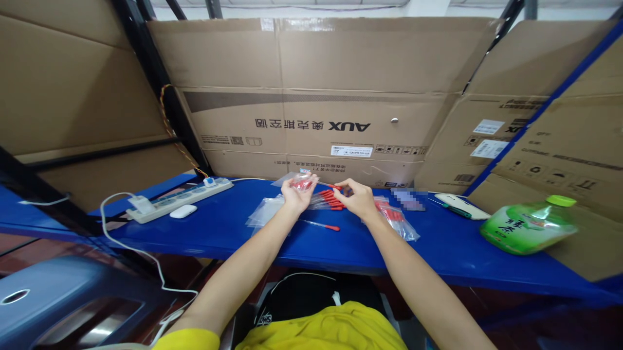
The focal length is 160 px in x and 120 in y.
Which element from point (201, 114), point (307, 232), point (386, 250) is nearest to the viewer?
point (386, 250)

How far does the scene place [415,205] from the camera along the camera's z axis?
0.564 meters

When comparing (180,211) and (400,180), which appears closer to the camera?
(180,211)

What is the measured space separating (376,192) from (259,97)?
2.164 ft

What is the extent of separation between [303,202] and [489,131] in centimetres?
66.7

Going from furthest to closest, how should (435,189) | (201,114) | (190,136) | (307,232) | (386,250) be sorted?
(435,189) → (190,136) → (201,114) → (307,232) → (386,250)

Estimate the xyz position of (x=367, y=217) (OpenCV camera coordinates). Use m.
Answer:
(0.120, 0.126, 0.364)

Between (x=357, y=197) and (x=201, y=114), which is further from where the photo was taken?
(x=201, y=114)

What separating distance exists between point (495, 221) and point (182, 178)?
1.047m

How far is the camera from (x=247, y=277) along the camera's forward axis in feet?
0.896

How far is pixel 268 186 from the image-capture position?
0.710 metres

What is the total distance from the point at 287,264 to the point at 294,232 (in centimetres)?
12.3

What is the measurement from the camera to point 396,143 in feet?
1.765

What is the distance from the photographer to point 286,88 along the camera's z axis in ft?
1.503

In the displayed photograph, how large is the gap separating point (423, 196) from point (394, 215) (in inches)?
9.48

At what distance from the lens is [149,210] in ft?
1.413

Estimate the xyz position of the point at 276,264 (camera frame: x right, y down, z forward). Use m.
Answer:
(-0.115, 0.339, 0.454)

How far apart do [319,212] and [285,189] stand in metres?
0.164

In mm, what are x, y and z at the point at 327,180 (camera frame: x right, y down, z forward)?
(50, 23, 676)

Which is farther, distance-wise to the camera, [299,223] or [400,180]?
[400,180]

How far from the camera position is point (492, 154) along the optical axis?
21.53 inches

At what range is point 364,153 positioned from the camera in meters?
0.564

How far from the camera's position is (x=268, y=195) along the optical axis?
2.264 ft
